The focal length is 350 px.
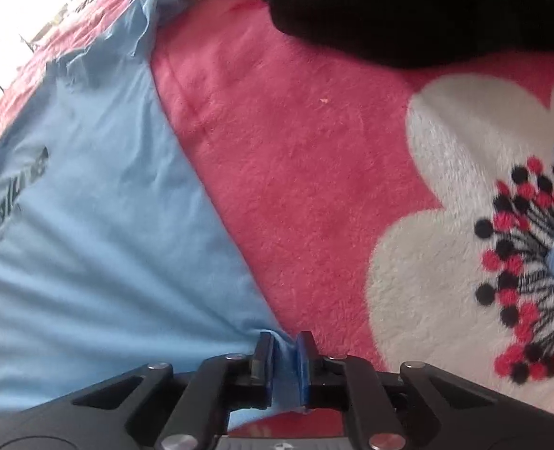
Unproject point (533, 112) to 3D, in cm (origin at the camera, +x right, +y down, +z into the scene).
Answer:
(14.4, -6.8, 15.6)

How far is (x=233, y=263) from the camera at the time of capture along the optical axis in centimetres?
19.0

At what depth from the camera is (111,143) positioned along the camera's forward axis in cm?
27.8

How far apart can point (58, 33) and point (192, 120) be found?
0.537 metres

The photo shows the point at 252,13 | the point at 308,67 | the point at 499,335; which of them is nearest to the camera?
the point at 499,335

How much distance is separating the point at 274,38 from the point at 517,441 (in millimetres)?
280

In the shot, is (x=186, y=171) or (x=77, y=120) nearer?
(x=186, y=171)

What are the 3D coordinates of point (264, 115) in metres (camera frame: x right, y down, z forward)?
(-0.008, -0.071, 0.224)

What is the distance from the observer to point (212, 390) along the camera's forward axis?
0.242ft

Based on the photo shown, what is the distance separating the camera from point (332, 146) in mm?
196

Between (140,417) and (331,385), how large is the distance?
0.160 ft

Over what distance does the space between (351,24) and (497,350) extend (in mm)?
193

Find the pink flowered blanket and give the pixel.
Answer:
[311,168]

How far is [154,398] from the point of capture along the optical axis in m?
0.069

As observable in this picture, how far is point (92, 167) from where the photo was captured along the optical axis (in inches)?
10.90

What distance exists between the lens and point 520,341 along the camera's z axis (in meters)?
0.126

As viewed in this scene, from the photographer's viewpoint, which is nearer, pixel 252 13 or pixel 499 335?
pixel 499 335

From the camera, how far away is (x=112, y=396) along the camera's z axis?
0.067 meters
